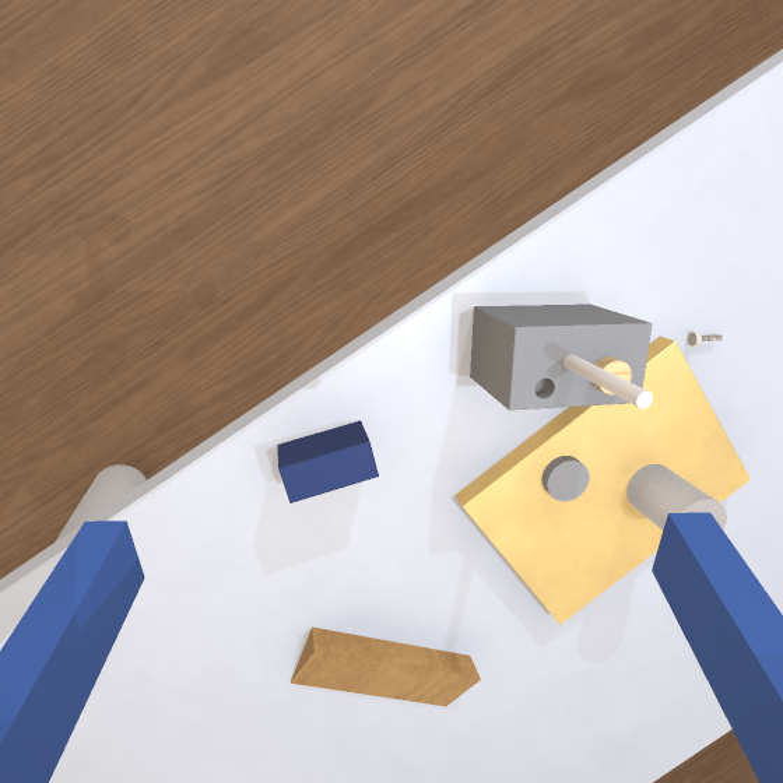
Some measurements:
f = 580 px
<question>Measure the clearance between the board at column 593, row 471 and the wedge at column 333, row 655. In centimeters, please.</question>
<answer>7 centimeters</answer>
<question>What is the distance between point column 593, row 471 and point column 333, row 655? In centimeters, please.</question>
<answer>22 centimeters</answer>
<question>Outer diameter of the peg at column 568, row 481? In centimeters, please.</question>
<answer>3 centimeters</answer>
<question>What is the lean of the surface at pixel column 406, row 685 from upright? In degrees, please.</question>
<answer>64 deg</answer>
